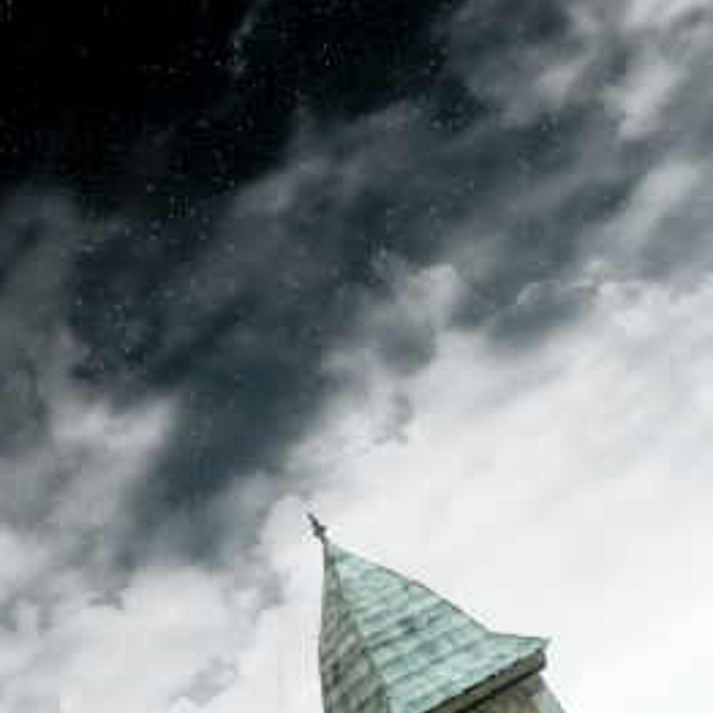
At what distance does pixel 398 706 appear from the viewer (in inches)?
959

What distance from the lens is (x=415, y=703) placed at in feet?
80.4

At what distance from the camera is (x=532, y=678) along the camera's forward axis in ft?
88.1

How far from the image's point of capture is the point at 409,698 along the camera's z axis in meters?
24.7

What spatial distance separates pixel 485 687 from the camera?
25746mm
